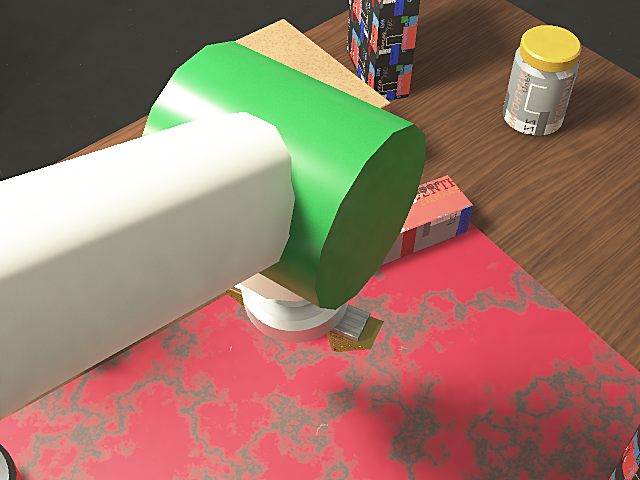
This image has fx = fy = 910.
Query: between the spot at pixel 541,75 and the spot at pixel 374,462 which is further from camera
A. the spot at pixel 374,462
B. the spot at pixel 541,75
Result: B.
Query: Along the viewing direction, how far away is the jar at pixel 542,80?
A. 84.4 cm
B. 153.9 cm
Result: A.
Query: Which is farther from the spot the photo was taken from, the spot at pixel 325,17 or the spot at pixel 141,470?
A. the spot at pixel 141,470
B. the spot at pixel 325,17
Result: B.
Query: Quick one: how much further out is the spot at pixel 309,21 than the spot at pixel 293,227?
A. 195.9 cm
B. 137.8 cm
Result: A.
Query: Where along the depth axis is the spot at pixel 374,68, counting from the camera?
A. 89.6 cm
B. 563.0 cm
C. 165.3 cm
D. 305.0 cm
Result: A.
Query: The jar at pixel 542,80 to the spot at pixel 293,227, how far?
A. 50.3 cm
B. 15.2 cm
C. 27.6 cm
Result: A.
